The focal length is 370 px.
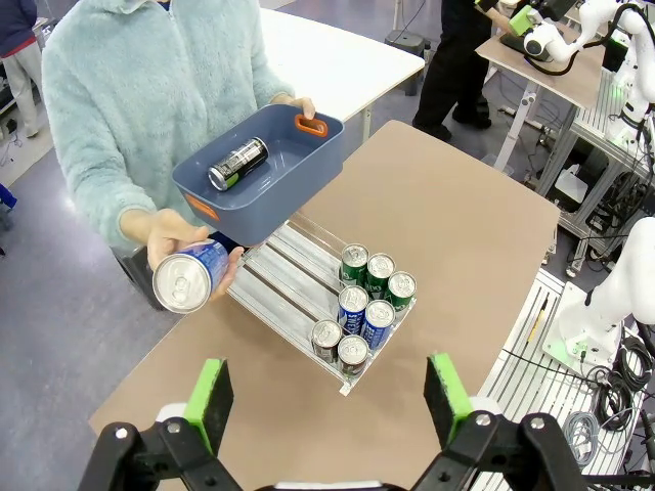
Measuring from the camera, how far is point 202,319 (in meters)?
0.763

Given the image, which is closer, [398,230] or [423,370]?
[423,370]

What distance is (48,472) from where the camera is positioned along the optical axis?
3.894ft

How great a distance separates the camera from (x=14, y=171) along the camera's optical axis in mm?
2351

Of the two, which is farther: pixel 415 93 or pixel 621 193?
pixel 415 93

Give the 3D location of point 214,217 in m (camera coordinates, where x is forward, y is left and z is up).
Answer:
(0.548, 0.177, 0.048)

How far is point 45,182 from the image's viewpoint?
7.393ft

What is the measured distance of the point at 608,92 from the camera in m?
1.572

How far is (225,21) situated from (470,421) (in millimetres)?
748

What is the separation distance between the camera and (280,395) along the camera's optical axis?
679mm

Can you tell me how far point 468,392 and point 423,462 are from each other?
0.559 ft

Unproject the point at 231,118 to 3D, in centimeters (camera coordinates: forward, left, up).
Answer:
(73.4, 20.7, 27.7)

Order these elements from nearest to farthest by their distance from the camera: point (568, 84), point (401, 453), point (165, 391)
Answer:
1. point (401, 453)
2. point (165, 391)
3. point (568, 84)

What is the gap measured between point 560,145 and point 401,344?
1479 millimetres

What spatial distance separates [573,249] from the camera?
1884 mm

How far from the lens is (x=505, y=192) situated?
37.57 inches

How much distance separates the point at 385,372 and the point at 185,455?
0.662 m
